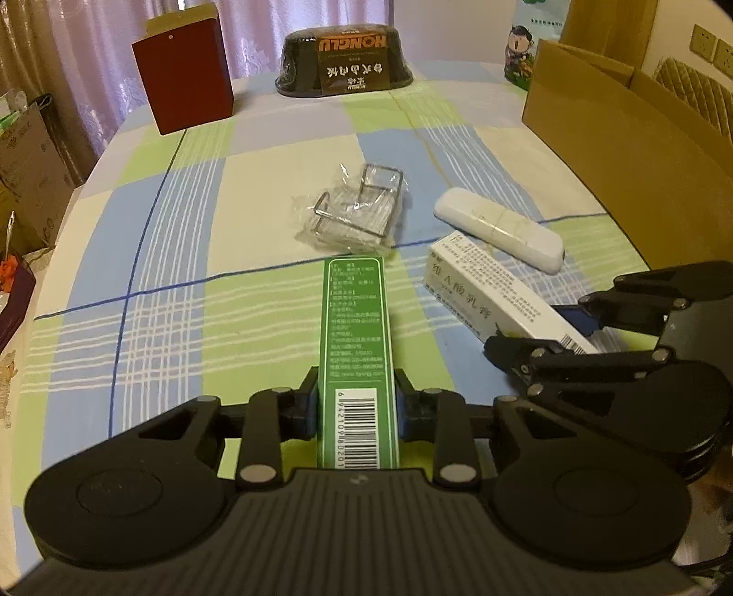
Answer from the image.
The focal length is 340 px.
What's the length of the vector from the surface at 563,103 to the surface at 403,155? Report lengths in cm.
20.7
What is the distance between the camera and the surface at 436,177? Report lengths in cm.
30.3
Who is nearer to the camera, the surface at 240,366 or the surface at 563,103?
surface at 240,366
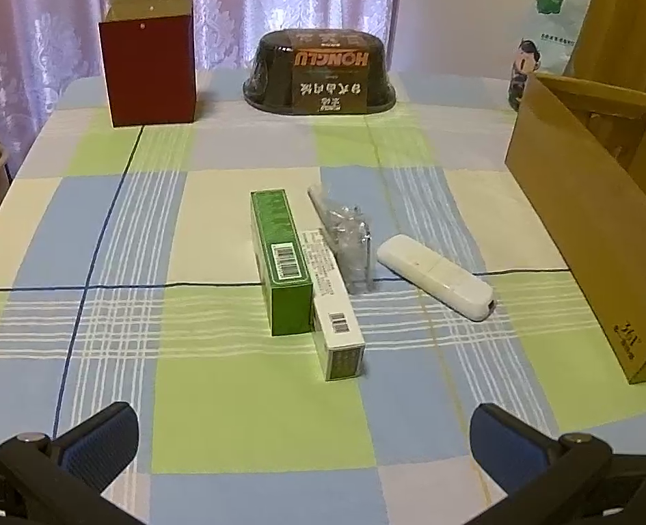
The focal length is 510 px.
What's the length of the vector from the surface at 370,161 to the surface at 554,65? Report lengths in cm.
31.1
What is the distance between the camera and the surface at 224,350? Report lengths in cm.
37.3
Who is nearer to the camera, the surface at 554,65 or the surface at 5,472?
surface at 5,472
